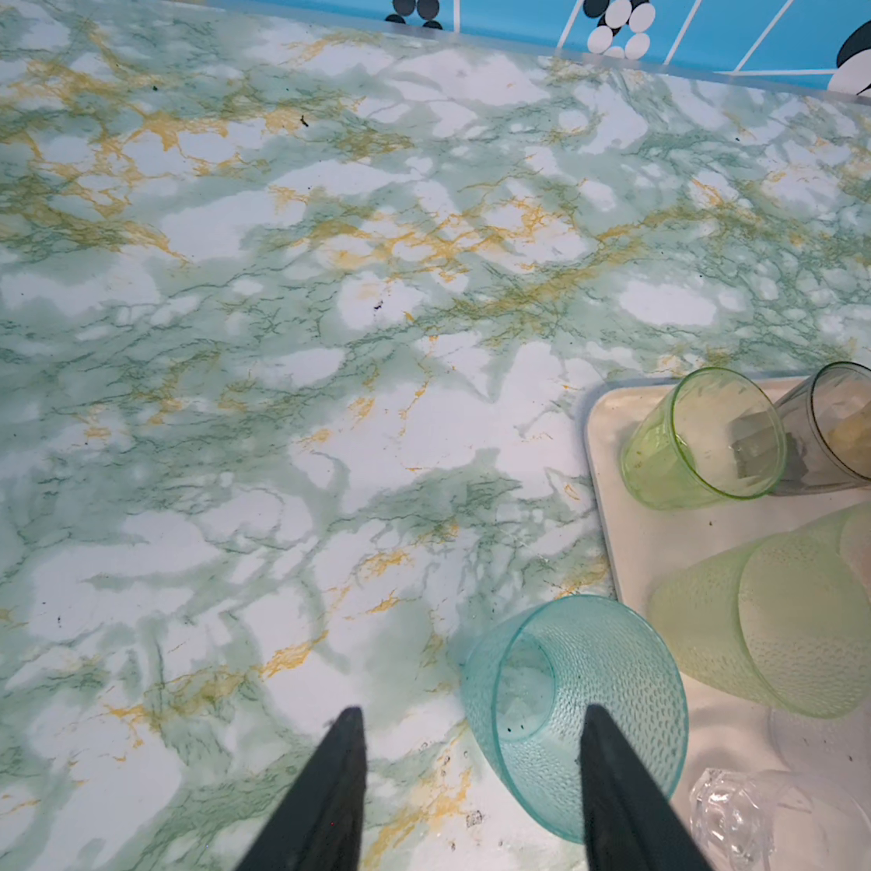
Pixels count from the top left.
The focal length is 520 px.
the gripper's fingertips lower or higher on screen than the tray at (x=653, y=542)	lower
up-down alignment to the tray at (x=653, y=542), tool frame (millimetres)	129 down
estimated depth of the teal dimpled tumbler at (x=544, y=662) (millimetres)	311
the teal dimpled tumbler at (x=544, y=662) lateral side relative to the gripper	right
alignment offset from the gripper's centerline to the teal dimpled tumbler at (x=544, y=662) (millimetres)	47 to the right, 166 down
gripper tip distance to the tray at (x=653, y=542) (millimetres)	281
